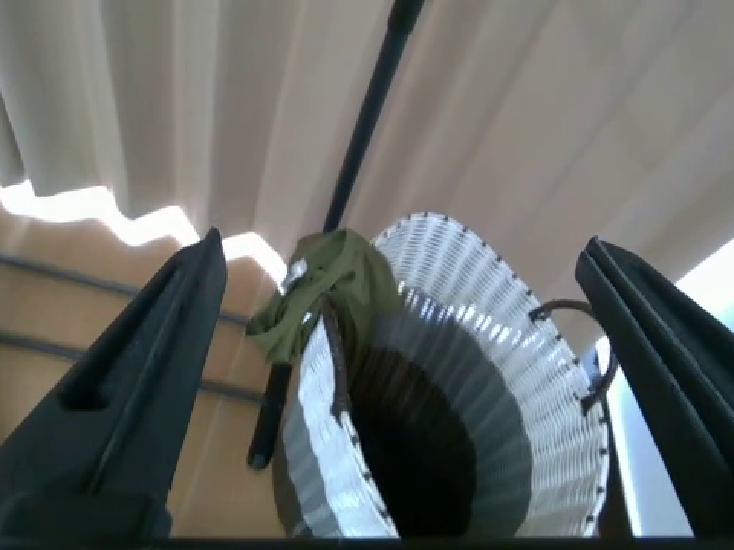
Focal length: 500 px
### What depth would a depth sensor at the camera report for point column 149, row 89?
~82.6 centimeters.

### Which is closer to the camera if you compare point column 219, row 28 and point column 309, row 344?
Point column 309, row 344.

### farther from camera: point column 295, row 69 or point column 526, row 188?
Point column 526, row 188.

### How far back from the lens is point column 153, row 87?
~82.6 centimeters.

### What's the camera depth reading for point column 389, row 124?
~88.8 centimeters.

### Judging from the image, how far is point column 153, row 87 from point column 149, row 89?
~0.8 centimeters.

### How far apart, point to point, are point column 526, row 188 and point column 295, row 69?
~51.6 centimeters.

